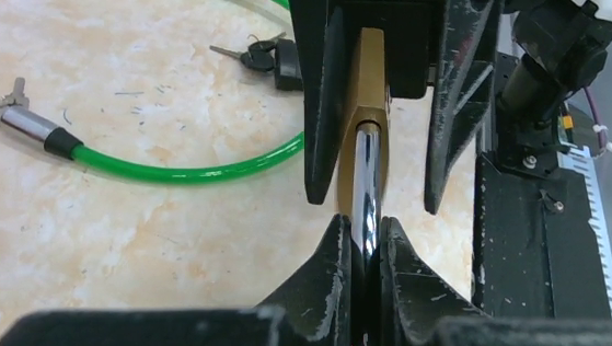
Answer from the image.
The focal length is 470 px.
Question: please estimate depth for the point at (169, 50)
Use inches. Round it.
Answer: About 19 in.

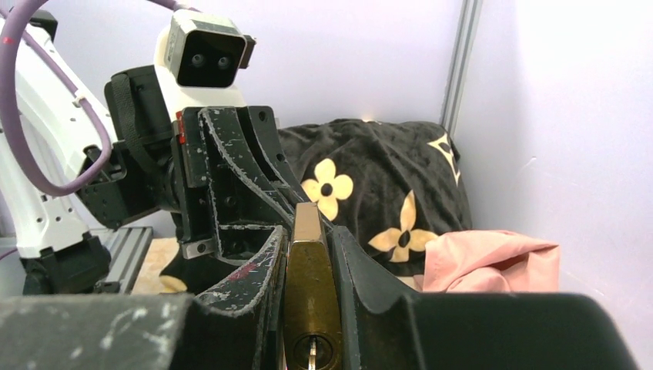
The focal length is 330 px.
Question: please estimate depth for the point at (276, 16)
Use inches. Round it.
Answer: About 27 in.

